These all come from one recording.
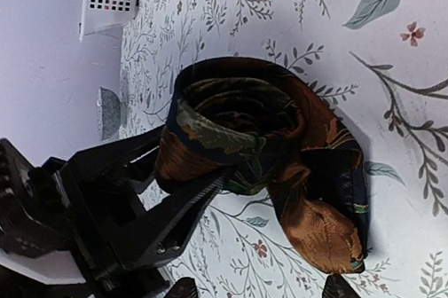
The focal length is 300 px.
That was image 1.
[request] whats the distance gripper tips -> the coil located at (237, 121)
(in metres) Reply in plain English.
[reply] Distance from the claw tips to the coil located at (237, 121) is estimated at 0.097m.
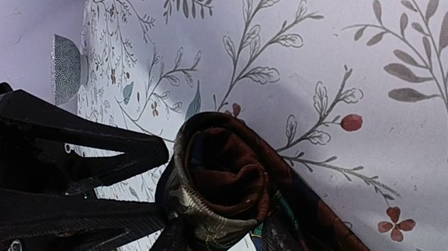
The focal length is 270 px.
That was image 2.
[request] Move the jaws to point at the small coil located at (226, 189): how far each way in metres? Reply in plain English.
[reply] The planar move that aligns the end effector with the small coil located at (226, 189) is 0.001m to the right and 0.016m up.
